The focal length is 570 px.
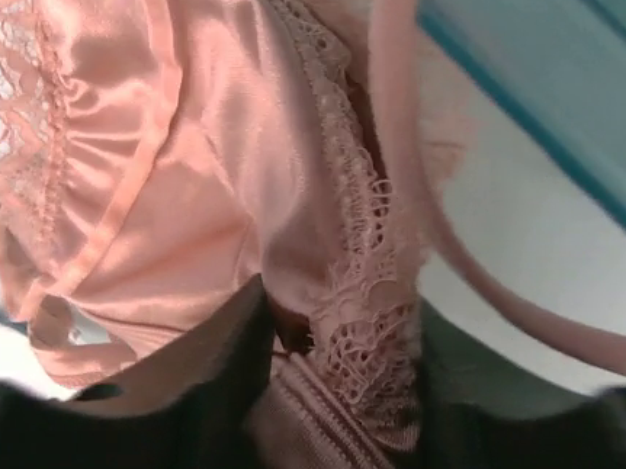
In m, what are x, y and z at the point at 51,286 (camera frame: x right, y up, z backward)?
(-0.085, -0.017, -0.185)

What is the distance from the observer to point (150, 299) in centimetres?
16.6

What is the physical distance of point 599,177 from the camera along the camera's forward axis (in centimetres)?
13.8

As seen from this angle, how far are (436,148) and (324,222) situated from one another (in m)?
0.06

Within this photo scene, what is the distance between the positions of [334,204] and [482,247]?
0.222ft

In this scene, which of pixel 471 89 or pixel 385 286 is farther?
pixel 471 89

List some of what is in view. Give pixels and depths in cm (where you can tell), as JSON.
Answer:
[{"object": "bra", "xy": [182, 135], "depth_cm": 15.2}, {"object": "thin strap", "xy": [400, 135]}]

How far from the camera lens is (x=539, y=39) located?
134 mm

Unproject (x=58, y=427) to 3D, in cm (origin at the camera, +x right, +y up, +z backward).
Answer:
(-1.8, -1.4, -4.1)

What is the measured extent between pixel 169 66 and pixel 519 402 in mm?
114

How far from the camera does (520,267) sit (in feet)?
0.51

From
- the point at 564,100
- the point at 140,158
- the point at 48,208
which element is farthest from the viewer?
the point at 48,208

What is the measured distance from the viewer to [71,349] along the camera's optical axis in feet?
0.69

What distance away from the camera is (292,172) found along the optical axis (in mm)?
115

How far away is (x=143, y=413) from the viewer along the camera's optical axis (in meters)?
0.06

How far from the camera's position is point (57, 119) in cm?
17.0

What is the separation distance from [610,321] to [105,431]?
0.14m

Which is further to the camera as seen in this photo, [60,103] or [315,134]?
[60,103]
